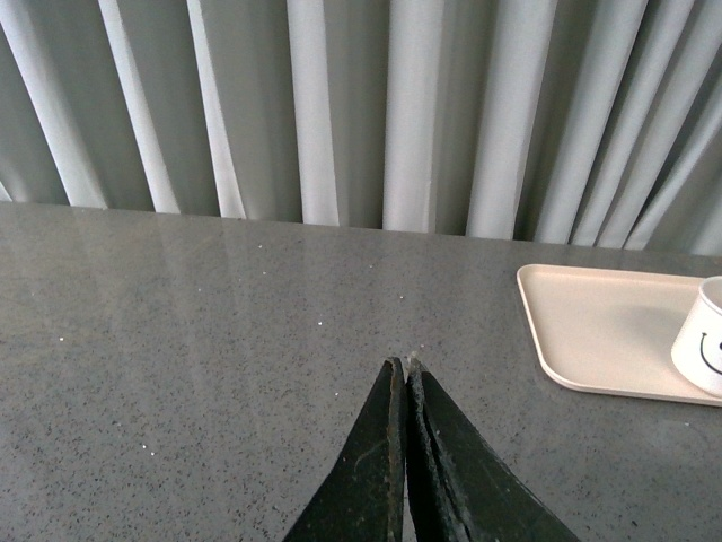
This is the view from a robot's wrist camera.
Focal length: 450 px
Estimate how far the surface at (639, 52) lies from the surface at (293, 92) in the physical scene. A rough figure will do.
=> 436 millimeters
distance from camera to the surface at (384, 350)? A rough figure will do.
=> 464 millimeters
Say how far the surface at (384, 350) is from the surface at (621, 440). A rough figure will do.
=> 222 millimeters
